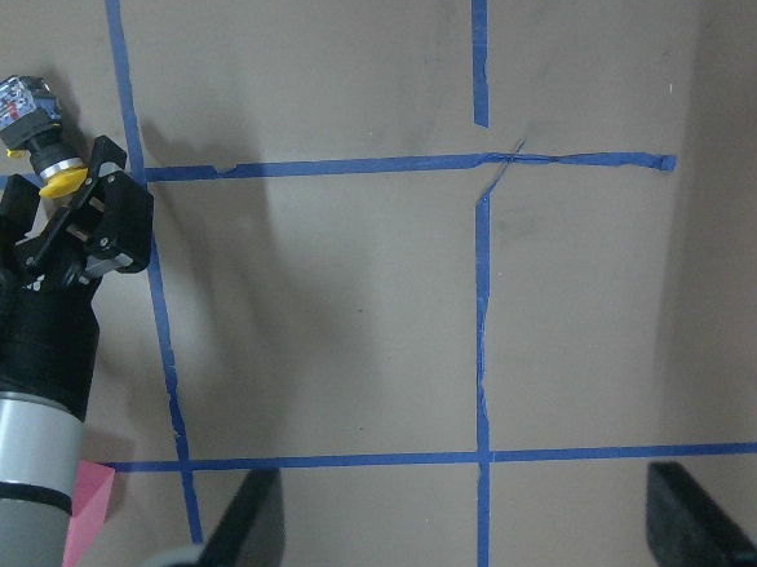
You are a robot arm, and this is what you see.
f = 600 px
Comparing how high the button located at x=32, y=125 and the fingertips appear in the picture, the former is higher.
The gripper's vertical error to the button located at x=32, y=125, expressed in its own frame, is 12.2cm up.
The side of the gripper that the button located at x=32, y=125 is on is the left.
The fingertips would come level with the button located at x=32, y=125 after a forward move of 23.4cm.
